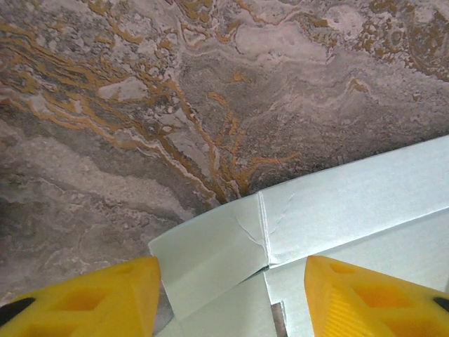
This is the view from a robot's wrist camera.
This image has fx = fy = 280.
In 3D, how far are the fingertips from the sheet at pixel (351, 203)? 6.3 cm
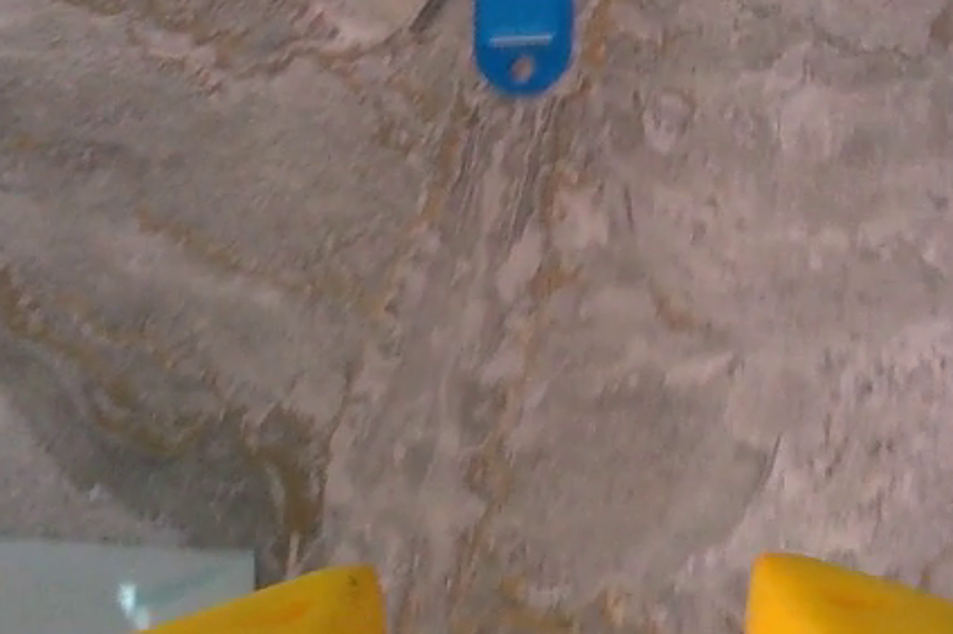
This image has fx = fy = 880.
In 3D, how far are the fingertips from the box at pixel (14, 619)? 20.5 cm
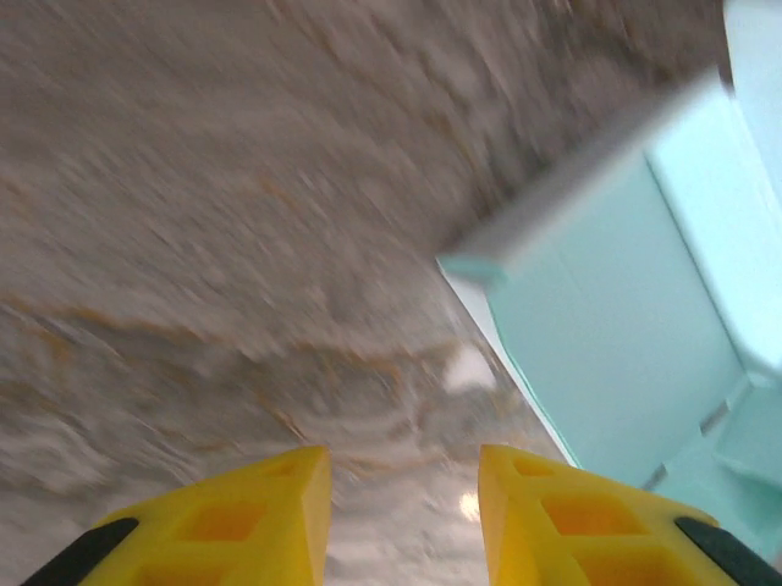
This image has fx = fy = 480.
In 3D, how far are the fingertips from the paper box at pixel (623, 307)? 14.8 cm
